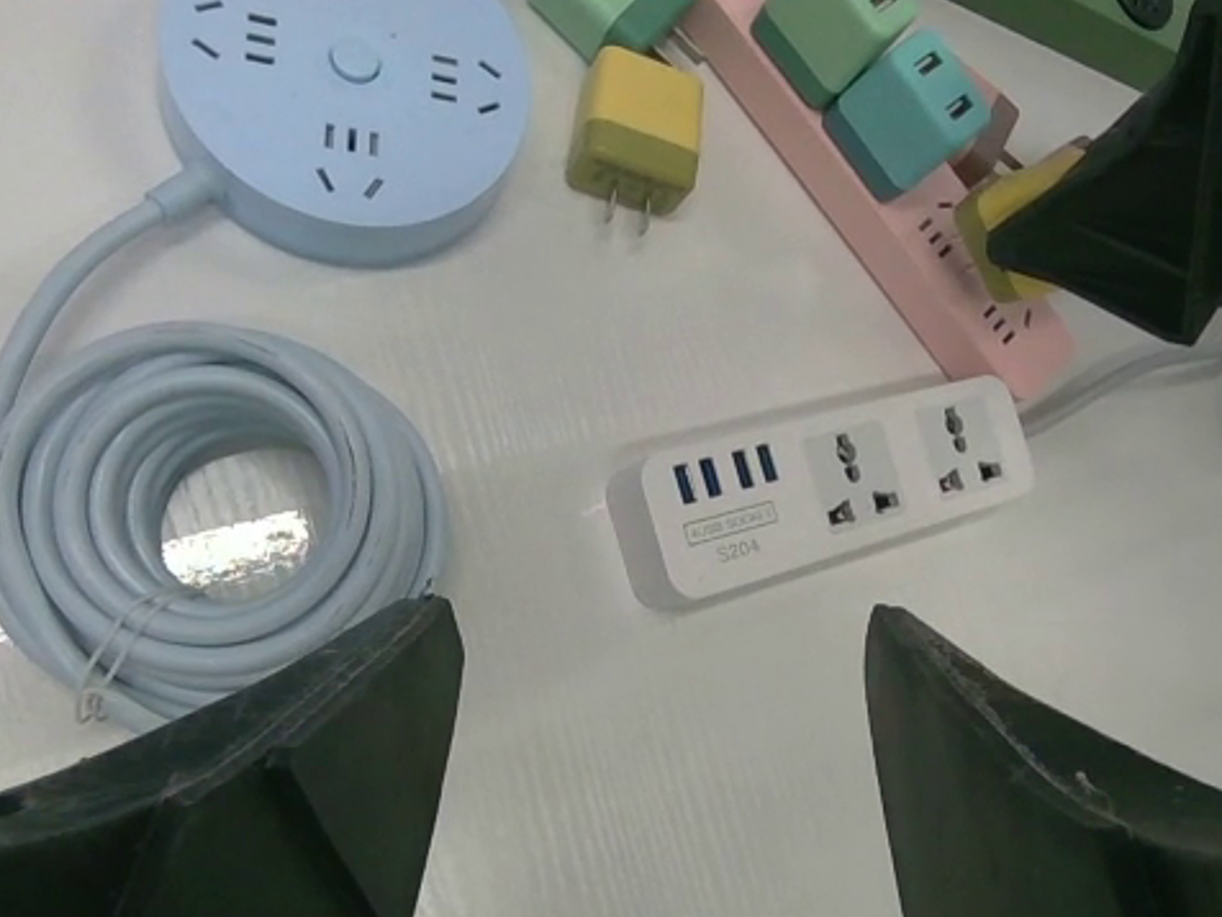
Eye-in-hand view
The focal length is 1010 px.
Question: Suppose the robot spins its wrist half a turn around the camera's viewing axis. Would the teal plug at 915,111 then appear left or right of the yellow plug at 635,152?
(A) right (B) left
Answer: (B) left

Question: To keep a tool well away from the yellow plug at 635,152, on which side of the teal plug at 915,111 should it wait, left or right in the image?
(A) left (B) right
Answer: (B) right

